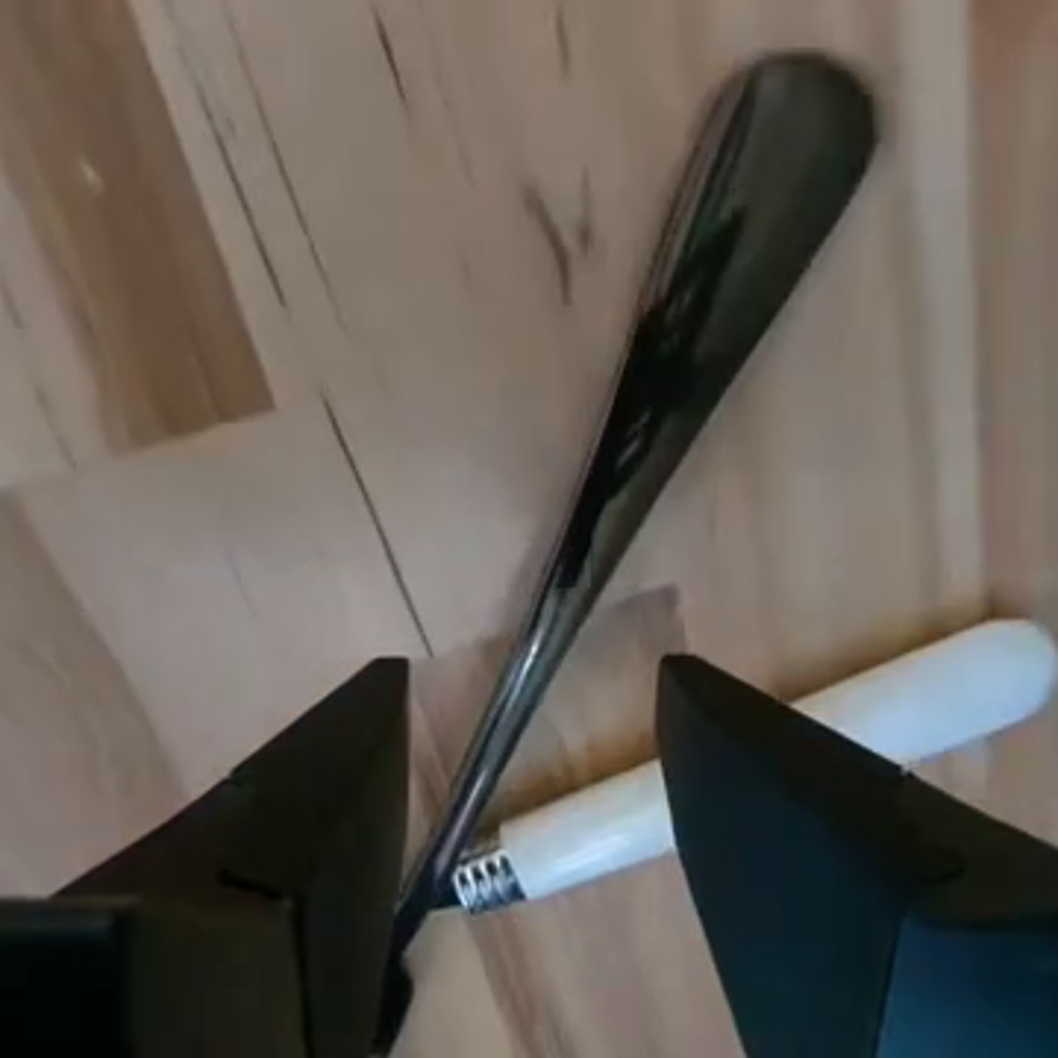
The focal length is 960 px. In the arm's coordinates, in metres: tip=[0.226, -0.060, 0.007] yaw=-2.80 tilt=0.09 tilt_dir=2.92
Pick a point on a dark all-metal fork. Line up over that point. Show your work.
Dark all-metal fork: pixel (642, 442)
Where the gripper would land: (522, 628)
Error right in the image ~ 0.014 m
Error up in the image ~ 0.026 m
Image right, in the arm's axes = (cos(yaw), sin(yaw)) = (cos(-2.80), sin(-2.80)) = (-0.942, -0.335)
Image up, in the arm's axes = (-sin(yaw), cos(yaw)) = (0.335, -0.942)
Move = error right * image right + error up * image up = 0.014 * (-0.942, -0.335) + 0.026 * (0.335, -0.942) = (-0.004, -0.029) m
Goal = tip + move = (0.226, -0.060) + (-0.004, -0.029) = (0.222, -0.089) m
Length of the move = sqrt((-0.004)**2 + (-0.029)**2) = 0.029 m
Lined up before the move (within 0.02 m)? 0.029 >= 0.02, so no
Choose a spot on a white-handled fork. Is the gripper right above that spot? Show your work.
White-handled fork: pixel (944, 692)
Where the gripper would land: (522, 628)
Error right in the image ~ 0.063 m
Error up in the image ~ -0.014 m
Image right, in the arm's axes = (cos(yaw), sin(yaw)) = (cos(-2.80), sin(-2.80)) = (-0.942, -0.335)
Image up, in the arm's axes = (-sin(yaw), cos(yaw)) = (0.335, -0.942)
Move = error right * image right + error up * image up = 0.063 * (-0.942, -0.335) + (-0.014) * (0.335, -0.942) = (-0.064, -0.008) m
Goal = tip + move = (0.226, -0.060) + (-0.064, -0.008) = (0.162, -0.068) m
Length of the move = sqrt((-0.064)**2 + (-0.008)**2) = 0.064 m
Lined up (within 0.02 m)? 0.064 >= 0.02, so no
